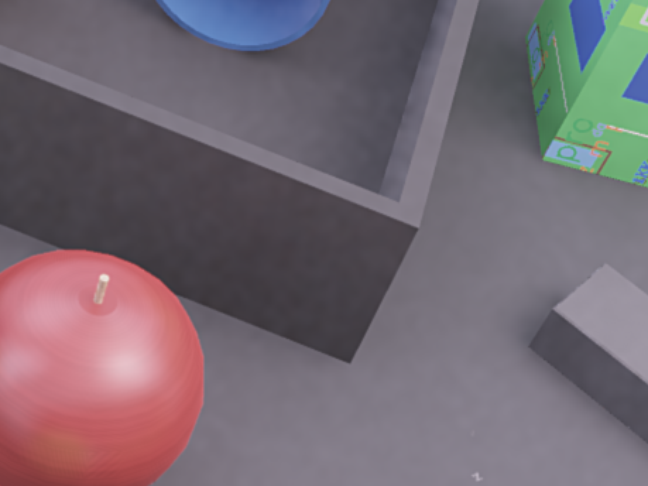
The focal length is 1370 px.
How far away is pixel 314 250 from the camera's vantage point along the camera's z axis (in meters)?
0.490

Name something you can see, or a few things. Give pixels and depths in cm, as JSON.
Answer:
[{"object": "box", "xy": [645, 368], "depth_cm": 53.4}]

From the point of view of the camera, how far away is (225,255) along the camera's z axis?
1.642 ft

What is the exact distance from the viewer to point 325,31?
66.5 cm

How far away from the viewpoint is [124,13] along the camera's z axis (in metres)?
0.627

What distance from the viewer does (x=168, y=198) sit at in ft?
1.604

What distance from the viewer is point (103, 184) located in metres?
0.491

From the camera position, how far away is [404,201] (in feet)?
1.575
